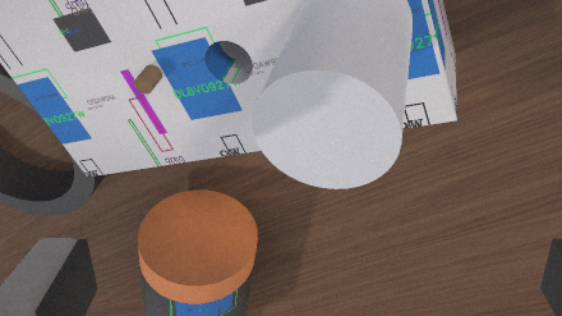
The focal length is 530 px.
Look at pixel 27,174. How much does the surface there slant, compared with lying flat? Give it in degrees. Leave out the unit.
90
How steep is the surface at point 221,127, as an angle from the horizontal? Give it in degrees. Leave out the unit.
0
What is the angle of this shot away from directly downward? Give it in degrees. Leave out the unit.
44
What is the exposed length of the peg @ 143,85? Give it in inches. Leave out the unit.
0.3
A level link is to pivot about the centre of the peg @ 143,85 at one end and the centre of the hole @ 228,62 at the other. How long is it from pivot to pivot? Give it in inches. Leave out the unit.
1.2
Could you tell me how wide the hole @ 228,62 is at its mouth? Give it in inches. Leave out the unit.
0.7
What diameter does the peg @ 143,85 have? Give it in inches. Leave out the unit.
0.3
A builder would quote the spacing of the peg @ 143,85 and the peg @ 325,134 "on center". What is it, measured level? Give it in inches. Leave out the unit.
3.0
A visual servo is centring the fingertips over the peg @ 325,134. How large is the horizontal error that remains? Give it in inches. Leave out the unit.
0.6
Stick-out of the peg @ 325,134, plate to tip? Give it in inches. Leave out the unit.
2.1
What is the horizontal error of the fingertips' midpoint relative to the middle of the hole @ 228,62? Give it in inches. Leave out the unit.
1.8
